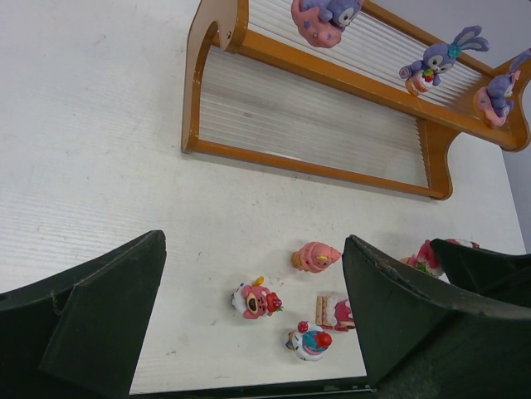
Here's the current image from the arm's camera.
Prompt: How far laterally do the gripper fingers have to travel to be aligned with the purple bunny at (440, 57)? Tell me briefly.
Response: 20.1 centimeters to the right, more or less.

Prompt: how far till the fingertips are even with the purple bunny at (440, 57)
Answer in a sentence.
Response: That'd be 28.0 centimeters.

